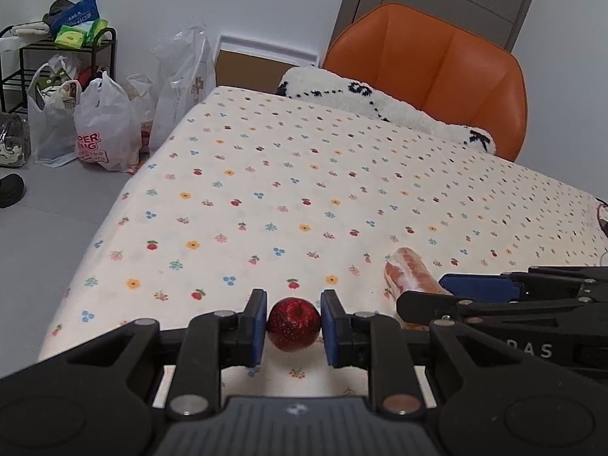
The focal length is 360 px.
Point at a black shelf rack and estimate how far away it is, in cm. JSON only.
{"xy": [21, 76], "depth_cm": 140.3}
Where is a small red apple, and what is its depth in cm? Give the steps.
Pixel: (295, 321)
Endpoints: (293, 297), (293, 351)
Size in pixels = 351 - 297 = 54 px
Actual size ≈ 2.1 cm
Depth = focal length × actual size / size in pixels = 360 × 2.1 / 54 = 14.0 cm
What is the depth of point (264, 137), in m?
0.348
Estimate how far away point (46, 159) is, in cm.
126.7
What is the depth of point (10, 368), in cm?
65.8
